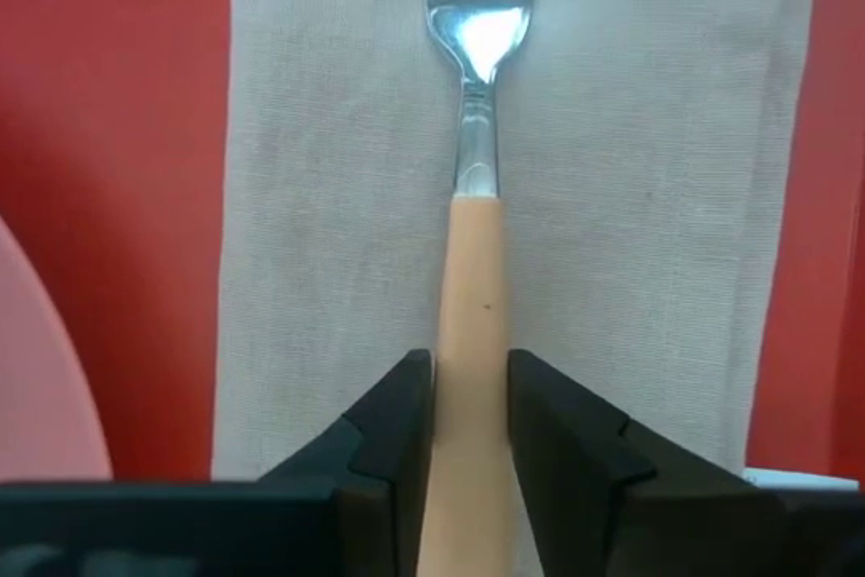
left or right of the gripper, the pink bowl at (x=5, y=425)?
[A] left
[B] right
A
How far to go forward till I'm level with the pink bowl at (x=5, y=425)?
5 mm
